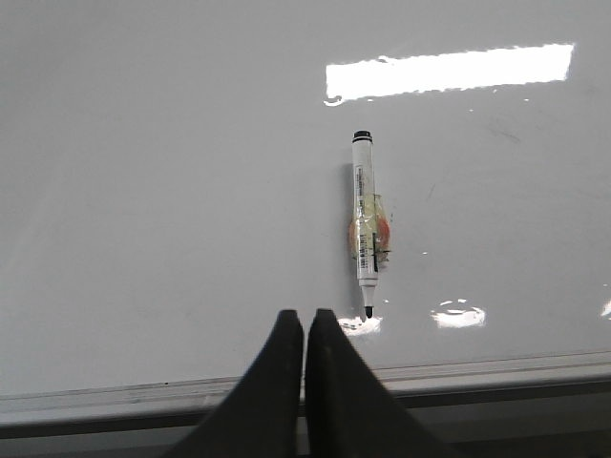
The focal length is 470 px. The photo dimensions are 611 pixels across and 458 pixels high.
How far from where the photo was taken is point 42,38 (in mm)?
412

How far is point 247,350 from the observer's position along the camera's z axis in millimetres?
327

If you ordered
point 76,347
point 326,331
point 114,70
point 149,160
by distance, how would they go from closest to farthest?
1. point 326,331
2. point 76,347
3. point 149,160
4. point 114,70

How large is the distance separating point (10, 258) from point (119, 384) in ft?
0.409

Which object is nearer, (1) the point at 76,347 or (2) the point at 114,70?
(1) the point at 76,347

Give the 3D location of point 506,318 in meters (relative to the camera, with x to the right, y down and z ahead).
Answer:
(0.142, 0.077, 0.337)

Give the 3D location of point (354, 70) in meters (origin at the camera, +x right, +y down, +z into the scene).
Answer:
(0.041, -0.119, 0.403)

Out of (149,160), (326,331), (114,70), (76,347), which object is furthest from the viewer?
(114,70)

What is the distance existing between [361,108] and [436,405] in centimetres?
23.2

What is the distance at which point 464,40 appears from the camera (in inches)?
16.29

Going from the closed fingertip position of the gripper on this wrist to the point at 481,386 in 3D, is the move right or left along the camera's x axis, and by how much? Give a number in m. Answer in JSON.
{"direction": "right", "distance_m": 0.119}

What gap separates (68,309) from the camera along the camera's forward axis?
1.096 feet

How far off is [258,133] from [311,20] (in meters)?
0.121

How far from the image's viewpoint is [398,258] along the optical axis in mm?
350

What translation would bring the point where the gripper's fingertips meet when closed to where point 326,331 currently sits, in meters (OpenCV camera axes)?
(0.005, -0.007, -0.015)

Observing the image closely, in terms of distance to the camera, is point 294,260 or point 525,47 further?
point 525,47

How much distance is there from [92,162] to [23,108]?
0.260ft

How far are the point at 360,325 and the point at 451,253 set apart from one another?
87mm

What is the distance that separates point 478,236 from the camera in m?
0.356

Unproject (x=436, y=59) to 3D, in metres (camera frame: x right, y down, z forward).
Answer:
(0.112, -0.129, 0.407)

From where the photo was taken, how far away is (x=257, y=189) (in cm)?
36.6

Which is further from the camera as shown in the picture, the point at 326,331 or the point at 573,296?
the point at 573,296

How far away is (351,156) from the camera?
37.6 cm

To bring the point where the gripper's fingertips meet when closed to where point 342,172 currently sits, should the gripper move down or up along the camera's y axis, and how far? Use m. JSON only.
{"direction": "up", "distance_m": 0.063}

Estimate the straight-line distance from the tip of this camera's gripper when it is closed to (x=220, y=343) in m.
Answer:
0.228

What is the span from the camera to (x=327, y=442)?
72 mm

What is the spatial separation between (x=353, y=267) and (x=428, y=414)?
0.112 metres
